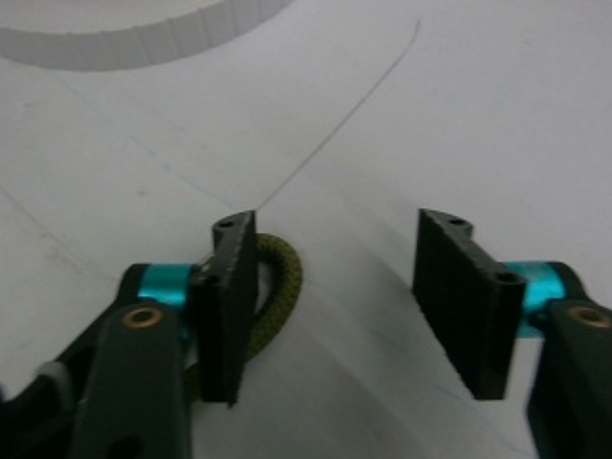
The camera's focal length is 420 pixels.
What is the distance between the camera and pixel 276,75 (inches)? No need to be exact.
About 5 inches.
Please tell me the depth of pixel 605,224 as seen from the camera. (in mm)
About 114 millimeters.
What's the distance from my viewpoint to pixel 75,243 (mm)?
About 111 millimeters.
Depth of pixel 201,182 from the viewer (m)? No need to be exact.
About 0.12 meters.
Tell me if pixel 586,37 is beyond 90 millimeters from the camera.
Yes.
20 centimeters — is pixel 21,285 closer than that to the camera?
Yes.
